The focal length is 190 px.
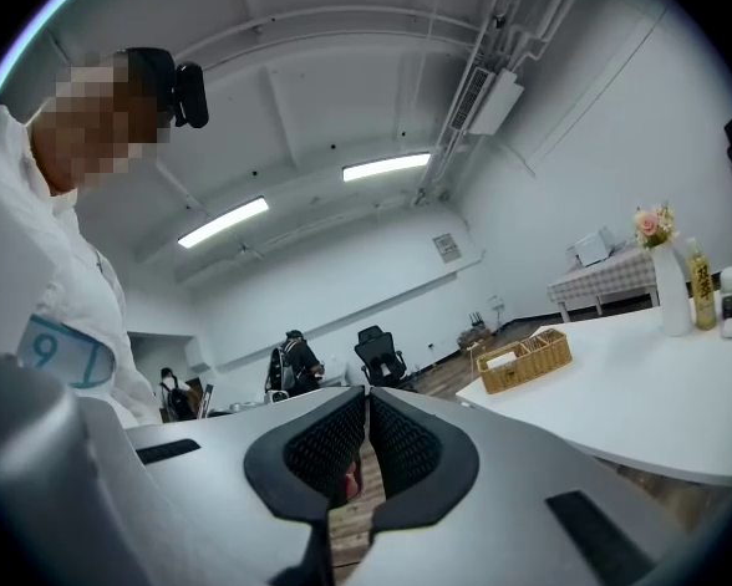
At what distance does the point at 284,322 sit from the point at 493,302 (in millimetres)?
3949

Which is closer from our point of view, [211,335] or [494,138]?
[494,138]

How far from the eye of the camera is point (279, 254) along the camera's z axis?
3198 mm

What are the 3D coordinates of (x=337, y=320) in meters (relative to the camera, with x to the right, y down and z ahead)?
(-0.467, 0.457, 3.102)

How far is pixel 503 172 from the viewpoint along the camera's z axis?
2235 mm

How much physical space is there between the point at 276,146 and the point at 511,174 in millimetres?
3248

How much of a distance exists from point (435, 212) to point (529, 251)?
196.1 cm

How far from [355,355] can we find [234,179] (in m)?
3.101

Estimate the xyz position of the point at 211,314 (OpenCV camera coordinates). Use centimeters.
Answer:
(-285.6, 38.6, 289.9)

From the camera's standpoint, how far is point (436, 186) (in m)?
3.206

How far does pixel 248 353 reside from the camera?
284.8 cm

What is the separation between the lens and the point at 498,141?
2016 millimetres

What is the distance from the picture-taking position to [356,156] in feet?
7.415

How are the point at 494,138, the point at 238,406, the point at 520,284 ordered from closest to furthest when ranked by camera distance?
the point at 238,406 → the point at 494,138 → the point at 520,284

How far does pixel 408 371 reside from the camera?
3.033 metres

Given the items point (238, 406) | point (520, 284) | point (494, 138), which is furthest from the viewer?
point (520, 284)

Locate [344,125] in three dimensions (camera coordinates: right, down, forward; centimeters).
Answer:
(-26.8, -205.8, 185.4)

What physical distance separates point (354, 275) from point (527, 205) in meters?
2.966

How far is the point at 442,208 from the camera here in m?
3.630

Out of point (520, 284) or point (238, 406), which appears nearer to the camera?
point (238, 406)

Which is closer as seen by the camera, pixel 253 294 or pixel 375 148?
pixel 375 148

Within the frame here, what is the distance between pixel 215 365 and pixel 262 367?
939 millimetres

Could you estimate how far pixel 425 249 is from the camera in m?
3.428
